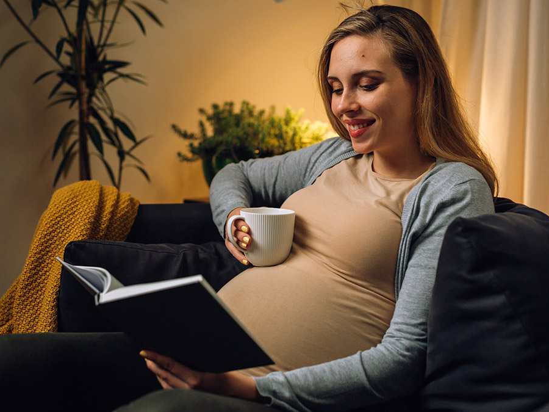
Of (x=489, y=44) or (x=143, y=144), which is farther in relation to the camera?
(x=143, y=144)

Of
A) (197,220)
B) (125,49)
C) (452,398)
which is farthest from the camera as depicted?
(125,49)

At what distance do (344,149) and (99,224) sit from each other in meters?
0.63

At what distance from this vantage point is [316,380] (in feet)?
2.32

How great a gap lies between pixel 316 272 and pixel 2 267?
5.32 ft

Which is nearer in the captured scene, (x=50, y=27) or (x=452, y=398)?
(x=452, y=398)

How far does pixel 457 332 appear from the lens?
2.26 ft

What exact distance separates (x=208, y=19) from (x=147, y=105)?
0.55 metres

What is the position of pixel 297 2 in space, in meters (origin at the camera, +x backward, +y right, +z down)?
(-2.67, 0.13, -1.15)

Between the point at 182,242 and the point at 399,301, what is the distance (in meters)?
0.66

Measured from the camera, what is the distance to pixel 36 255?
1067 mm

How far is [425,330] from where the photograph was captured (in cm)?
77

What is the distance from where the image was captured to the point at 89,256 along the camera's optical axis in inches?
40.7

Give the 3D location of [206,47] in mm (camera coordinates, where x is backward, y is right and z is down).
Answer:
(-2429, -354, -823)

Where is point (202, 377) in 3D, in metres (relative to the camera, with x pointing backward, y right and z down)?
(-0.65, -0.10, 0.24)

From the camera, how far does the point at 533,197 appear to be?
138 cm

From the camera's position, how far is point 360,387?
72 centimetres

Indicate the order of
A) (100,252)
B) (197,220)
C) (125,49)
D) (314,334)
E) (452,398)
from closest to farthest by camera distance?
(452,398)
(314,334)
(100,252)
(197,220)
(125,49)

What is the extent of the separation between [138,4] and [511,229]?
176 centimetres

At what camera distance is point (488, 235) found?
2.19 feet

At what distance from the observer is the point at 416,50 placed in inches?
37.0

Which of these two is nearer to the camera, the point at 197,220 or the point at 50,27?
the point at 197,220

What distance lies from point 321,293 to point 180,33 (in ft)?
6.19
